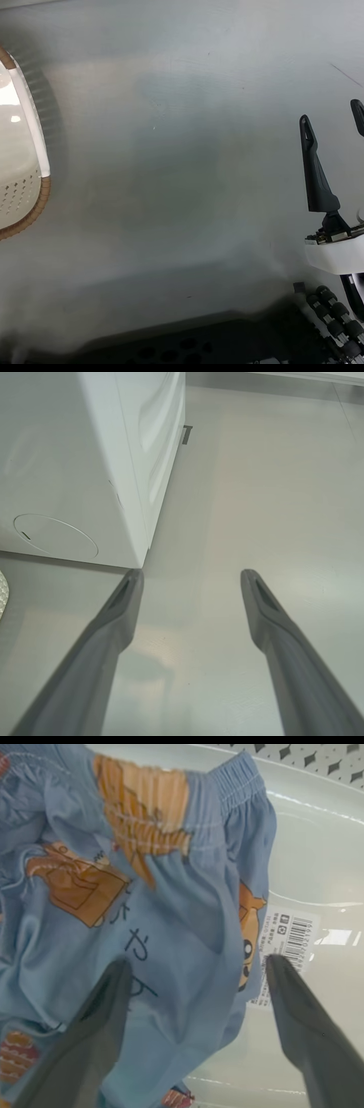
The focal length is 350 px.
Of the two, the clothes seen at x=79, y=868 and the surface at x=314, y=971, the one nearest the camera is the clothes seen at x=79, y=868.
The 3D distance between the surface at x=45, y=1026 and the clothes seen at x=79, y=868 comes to 6.5 cm.
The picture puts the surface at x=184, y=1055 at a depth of 11.6 cm.
